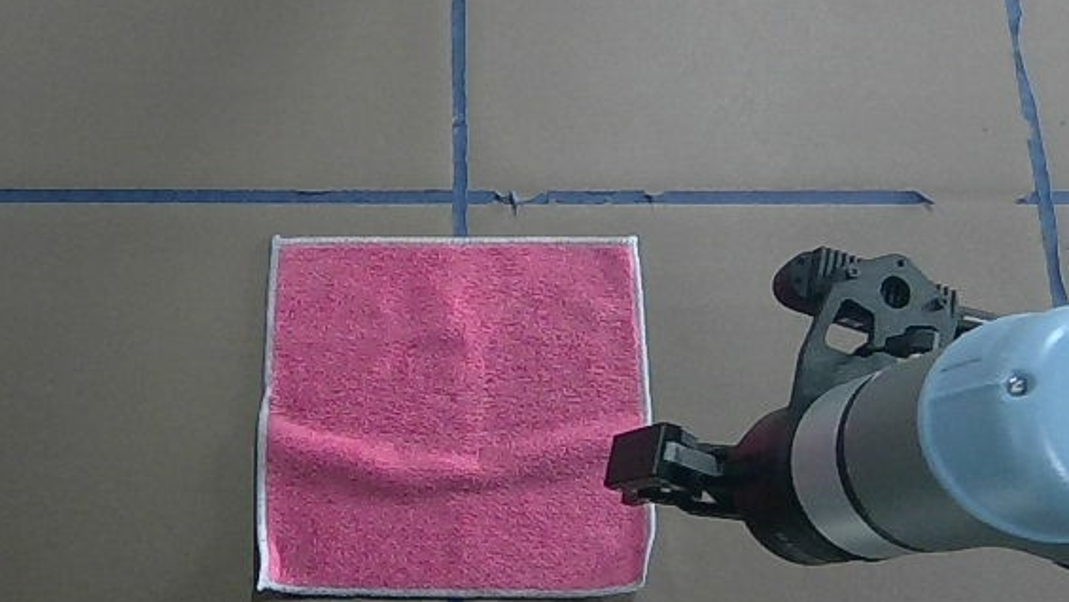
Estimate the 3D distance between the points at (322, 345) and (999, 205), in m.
0.465
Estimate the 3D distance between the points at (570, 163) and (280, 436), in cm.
27.2
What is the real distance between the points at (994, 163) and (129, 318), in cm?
59.3
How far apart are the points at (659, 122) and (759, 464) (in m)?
0.398
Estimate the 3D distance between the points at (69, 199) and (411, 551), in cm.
33.9
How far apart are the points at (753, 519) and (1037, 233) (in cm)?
41.6
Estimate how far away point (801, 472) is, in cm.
54.8
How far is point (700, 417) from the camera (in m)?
0.841
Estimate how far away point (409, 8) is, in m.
0.951
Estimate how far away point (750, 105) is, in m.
0.930
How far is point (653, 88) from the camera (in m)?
0.929
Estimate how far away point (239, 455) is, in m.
0.832
